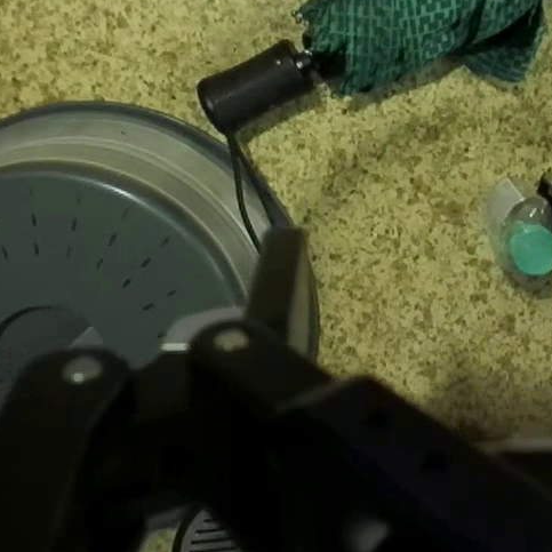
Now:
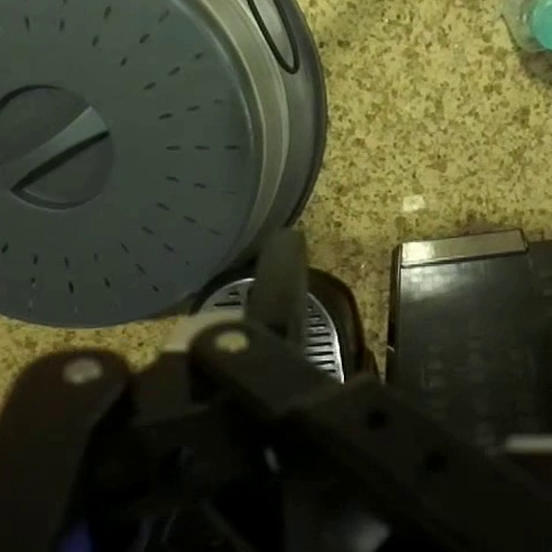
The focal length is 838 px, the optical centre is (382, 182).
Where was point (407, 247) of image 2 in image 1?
hidden
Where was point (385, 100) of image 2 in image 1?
[376, 309]
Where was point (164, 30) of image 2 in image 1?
[164, 254]
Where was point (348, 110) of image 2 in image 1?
[339, 319]
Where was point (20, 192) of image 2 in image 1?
hidden
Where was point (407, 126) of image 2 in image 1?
[397, 334]
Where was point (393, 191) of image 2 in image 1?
hidden
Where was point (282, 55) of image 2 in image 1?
hidden
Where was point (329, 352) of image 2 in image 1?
out of view
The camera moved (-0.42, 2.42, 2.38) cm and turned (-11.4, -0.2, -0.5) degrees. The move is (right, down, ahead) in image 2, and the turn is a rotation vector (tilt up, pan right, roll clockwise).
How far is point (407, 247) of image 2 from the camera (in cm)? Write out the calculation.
In image 1: hidden, so can't triangulate
Depth ≈ 49.6 cm
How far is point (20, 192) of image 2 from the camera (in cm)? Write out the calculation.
In image 1: hidden, so can't triangulate
Depth ≈ 43.6 cm
